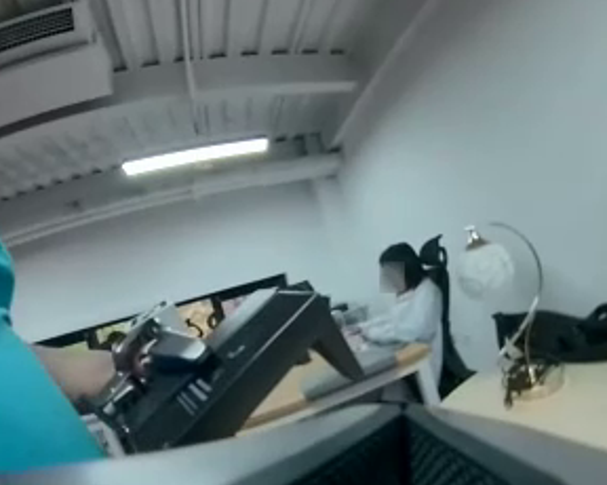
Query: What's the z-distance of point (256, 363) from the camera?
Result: ~0.25 m
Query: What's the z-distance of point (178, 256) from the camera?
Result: ~3.82 m
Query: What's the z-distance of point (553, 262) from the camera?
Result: ~1.26 m
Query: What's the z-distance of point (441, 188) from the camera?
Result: ~2.03 m
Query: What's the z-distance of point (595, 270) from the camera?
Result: ~1.03 m
